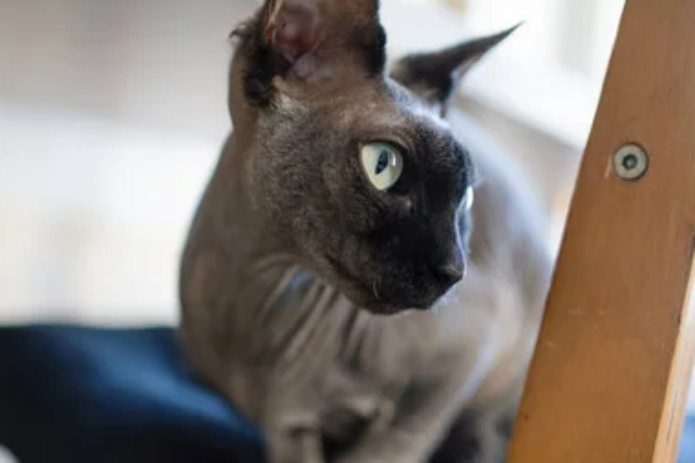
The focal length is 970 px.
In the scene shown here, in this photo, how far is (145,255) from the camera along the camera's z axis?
1818 mm

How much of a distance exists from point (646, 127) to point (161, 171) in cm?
127

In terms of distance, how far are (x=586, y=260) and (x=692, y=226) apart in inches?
2.3

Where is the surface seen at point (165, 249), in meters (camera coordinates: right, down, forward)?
(-0.35, 0.03, 1.85)

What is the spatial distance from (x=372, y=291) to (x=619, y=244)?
0.52 feet

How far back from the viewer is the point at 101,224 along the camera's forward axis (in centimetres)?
173

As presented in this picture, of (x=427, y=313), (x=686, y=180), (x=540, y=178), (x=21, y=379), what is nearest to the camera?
(x=686, y=180)

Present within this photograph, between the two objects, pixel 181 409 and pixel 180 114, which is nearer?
pixel 181 409

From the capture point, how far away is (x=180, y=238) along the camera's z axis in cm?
188

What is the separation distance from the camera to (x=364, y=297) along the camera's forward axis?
2.01 feet

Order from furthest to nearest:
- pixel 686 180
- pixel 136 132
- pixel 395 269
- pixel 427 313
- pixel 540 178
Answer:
pixel 136 132 > pixel 540 178 > pixel 427 313 > pixel 395 269 > pixel 686 180

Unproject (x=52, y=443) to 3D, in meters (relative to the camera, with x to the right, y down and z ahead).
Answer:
(-0.26, 0.19, 0.86)

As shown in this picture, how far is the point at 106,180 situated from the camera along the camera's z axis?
169 cm

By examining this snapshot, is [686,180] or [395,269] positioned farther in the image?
[395,269]

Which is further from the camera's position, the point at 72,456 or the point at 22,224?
the point at 22,224

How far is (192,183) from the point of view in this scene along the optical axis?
65.6 inches

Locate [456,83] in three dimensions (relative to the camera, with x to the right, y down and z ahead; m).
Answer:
(0.08, -0.11, 0.70)

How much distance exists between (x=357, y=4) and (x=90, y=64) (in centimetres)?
67

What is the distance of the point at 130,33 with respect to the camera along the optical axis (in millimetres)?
1050

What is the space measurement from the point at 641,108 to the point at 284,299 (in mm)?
336

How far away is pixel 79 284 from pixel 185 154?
0.33m

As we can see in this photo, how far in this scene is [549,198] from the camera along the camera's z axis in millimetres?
1150

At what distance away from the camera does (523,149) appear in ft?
3.82
